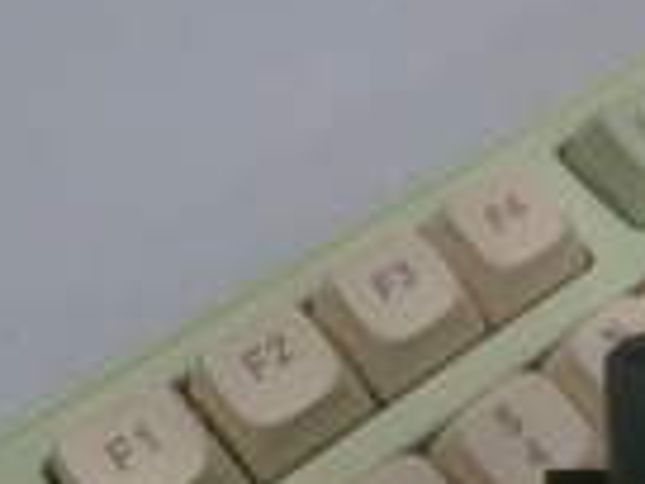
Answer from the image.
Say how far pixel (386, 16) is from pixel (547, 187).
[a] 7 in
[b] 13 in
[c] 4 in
c

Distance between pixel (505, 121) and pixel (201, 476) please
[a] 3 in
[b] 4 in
b

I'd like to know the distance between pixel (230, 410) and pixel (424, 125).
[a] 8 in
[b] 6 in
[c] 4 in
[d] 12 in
c

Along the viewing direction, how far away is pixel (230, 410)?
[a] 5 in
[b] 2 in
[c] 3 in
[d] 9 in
a

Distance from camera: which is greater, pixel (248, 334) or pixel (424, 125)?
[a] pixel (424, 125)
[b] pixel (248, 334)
a

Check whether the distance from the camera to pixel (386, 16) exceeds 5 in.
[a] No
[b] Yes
b

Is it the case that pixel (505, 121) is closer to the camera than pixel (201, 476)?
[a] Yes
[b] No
b

